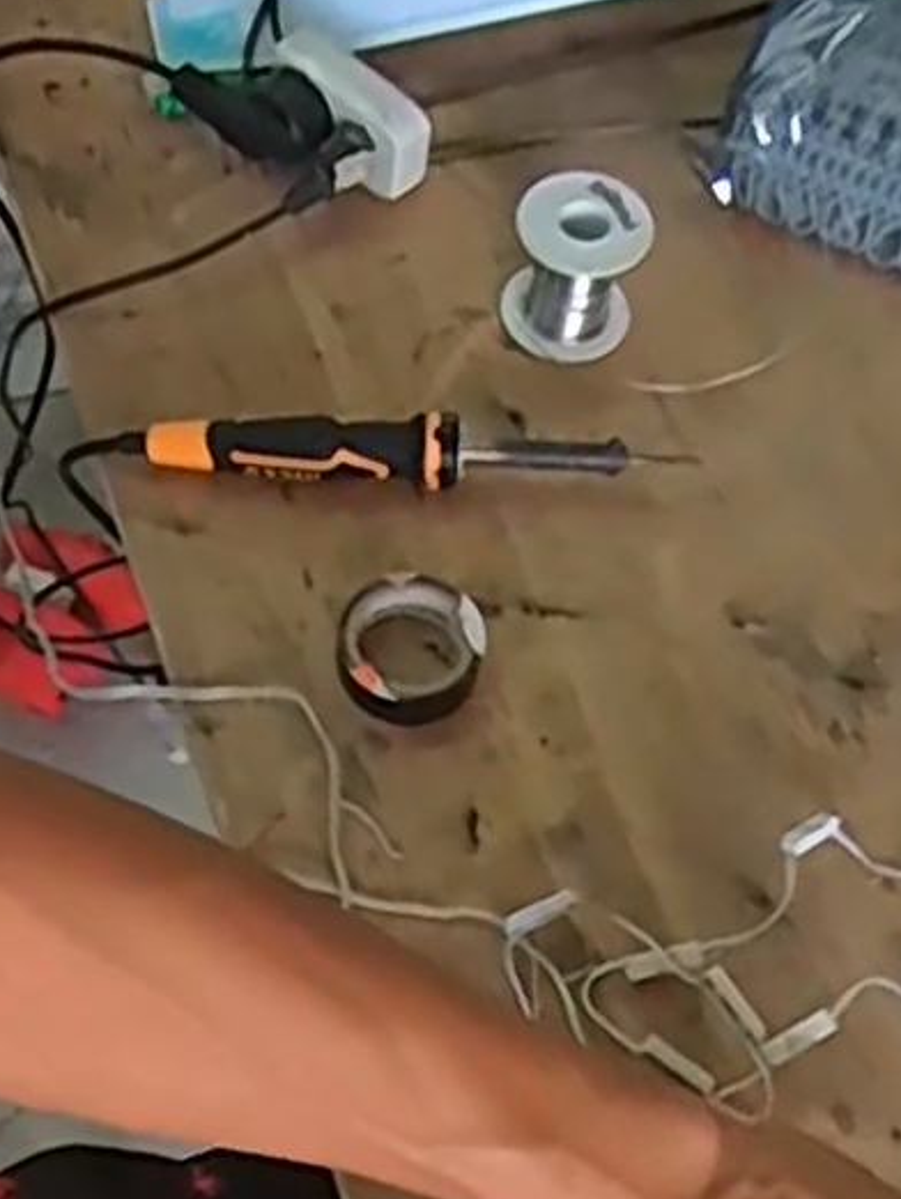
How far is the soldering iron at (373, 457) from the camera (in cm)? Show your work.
Edge pixels: (107, 531), (690, 457)
Actual size parallel to the image plane ≈ 23.0 cm
Apparent size = √((690 - 107)² + (531 - 457)²) = 588 px
Focal length ≈ 1580 px
Depth = focal length · actual size / apparent size = 1580 · 23.0 / 588 = 61.8 cm
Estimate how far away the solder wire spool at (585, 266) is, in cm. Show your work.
Edge pixels: (578, 169), (578, 364)
Actual size parallel to the image plane ≈ 8.1 cm
Apparent size = 364 - 169 = 195 px
Depth = focal length · actual size / apparent size = 1580 · 8.1 / 195 = 65.6 cm
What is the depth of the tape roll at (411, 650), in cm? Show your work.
Edge pixels: (409, 573), (409, 727)
Actual size parallel to the image plane ≈ 5.7 cm
Apparent size = 727 - 573 = 154 px
Depth = focal length · actual size / apparent size = 1580 · 5.7 / 154 = 58.5 cm
